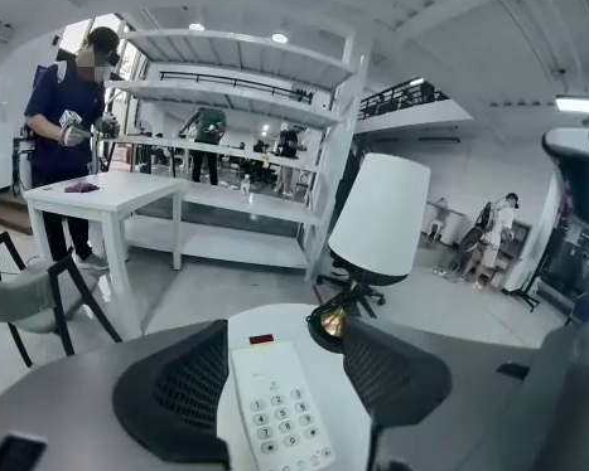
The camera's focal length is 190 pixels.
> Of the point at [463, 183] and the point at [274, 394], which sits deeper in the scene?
the point at [463, 183]
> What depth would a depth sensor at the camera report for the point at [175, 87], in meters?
about 0.99 metres
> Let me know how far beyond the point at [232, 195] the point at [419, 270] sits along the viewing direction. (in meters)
about 1.08 metres
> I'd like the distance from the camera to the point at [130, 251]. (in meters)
about 1.46 metres
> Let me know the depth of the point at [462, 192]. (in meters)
about 3.50 metres
